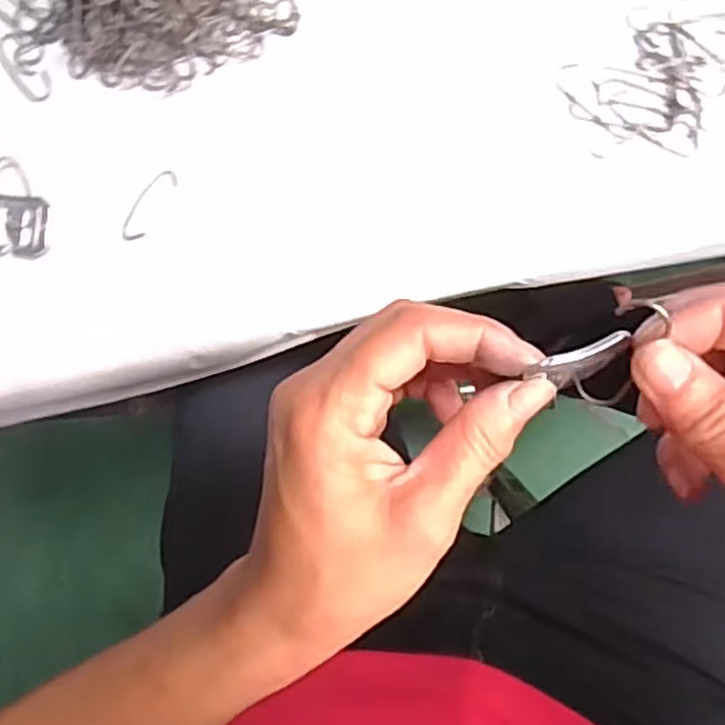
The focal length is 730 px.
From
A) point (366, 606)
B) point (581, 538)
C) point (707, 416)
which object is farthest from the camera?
point (581, 538)

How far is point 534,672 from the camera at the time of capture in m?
0.376

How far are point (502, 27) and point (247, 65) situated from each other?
0.131 meters

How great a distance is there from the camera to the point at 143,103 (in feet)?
1.203

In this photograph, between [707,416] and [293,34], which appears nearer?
[707,416]

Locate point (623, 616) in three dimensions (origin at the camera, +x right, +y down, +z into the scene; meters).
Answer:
(0.135, 0.132, 0.390)

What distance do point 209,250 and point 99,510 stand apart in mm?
928

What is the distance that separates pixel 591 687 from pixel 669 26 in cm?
33.0

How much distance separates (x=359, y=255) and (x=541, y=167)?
0.330 feet

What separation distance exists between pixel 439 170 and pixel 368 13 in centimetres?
8.9

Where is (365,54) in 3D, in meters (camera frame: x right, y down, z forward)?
(0.001, -0.159, 0.371)

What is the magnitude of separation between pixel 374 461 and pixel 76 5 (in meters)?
0.286

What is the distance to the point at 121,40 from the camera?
0.359m

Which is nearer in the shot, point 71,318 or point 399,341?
point 399,341

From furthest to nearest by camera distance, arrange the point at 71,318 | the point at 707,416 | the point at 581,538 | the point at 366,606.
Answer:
the point at 581,538 > the point at 71,318 > the point at 366,606 > the point at 707,416

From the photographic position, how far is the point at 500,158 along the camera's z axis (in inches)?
14.45

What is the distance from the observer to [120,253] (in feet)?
1.186

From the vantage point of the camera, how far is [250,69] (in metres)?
0.369

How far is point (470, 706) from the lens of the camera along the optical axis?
304mm

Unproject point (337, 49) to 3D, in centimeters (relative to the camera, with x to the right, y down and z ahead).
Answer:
(-1.4, -16.1, 37.0)

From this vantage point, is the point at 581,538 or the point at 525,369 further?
the point at 581,538

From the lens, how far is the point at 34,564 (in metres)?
1.159

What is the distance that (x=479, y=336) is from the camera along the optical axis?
0.708 ft
